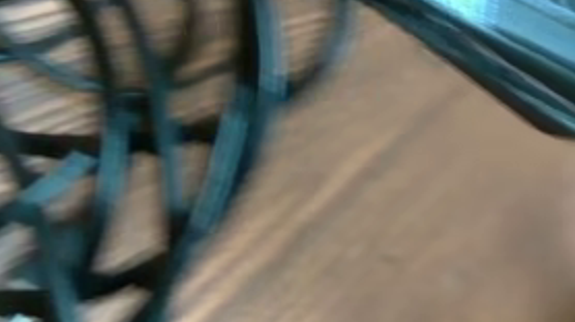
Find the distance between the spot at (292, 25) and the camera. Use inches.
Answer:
12.6 in
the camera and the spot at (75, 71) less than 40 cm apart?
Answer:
Yes
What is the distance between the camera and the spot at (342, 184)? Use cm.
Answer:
33.5 cm
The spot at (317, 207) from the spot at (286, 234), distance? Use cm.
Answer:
2.3 cm
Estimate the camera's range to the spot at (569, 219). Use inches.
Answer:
18.8 in
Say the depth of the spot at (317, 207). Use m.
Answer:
0.324 m
